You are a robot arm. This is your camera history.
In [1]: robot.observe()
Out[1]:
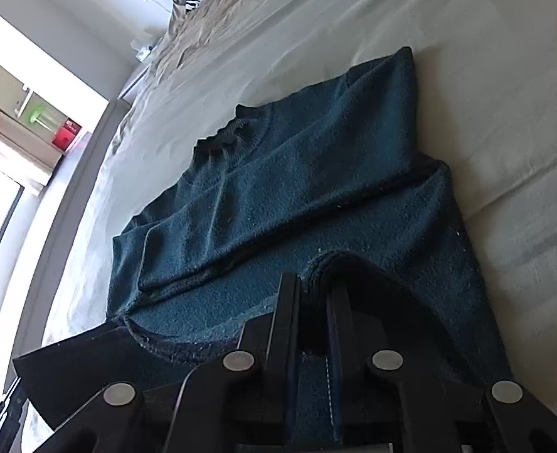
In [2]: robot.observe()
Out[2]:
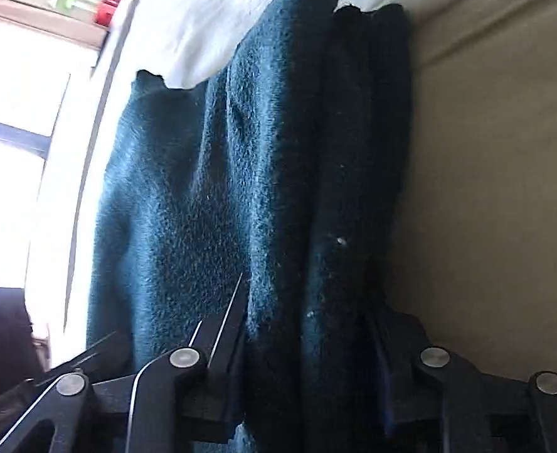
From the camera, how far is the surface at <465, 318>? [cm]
11.5 cm

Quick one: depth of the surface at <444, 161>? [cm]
13.2 cm

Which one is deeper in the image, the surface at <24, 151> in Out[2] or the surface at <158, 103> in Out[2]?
the surface at <24, 151> in Out[2]

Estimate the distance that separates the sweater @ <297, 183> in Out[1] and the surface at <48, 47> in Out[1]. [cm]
250.6 cm

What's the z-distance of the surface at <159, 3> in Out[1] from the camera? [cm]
208.5 cm

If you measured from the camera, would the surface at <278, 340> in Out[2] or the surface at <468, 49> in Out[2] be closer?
the surface at <278, 340> in Out[2]

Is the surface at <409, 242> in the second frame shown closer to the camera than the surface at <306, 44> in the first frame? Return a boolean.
true

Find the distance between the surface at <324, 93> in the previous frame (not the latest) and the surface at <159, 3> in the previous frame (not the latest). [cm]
222.9 cm

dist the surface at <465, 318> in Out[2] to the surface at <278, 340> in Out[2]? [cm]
6.2 cm

